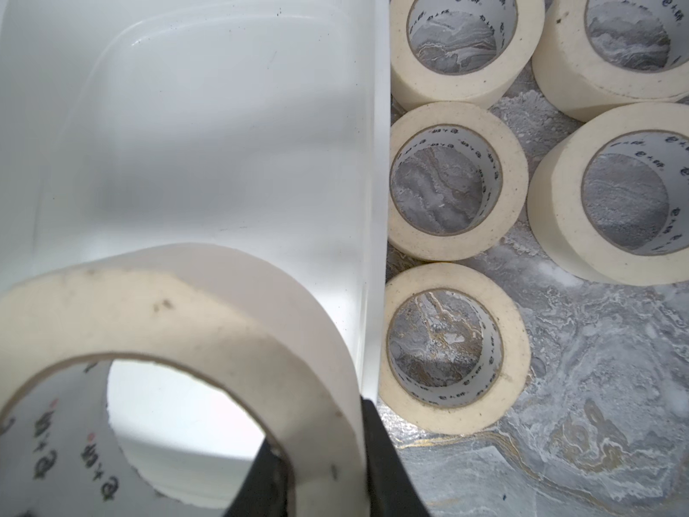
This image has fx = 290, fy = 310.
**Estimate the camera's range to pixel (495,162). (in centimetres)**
Roughly 22.7 cm from the viewpoint.

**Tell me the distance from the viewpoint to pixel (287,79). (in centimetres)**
That's 28.1 cm.

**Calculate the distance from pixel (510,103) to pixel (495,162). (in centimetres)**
Close to 7.3 cm.

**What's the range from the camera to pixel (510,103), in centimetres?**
Around 25.9 cm.

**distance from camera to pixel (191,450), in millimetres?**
Pixel (191,450) sits about 267 mm away.

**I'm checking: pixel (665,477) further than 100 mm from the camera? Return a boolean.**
True

